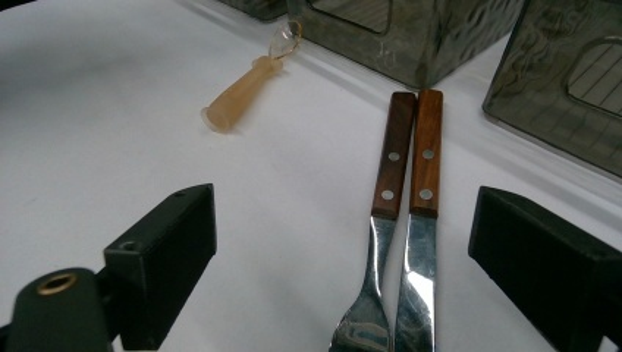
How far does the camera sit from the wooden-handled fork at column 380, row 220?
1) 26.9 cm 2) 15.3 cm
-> 2
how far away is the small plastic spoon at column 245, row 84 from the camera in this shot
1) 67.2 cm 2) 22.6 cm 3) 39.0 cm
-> 2
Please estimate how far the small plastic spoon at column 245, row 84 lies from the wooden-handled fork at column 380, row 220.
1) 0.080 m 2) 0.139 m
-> 2
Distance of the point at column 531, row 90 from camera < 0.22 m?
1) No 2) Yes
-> 2
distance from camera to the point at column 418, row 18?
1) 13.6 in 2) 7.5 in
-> 2
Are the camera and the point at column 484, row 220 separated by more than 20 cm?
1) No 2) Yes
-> 1
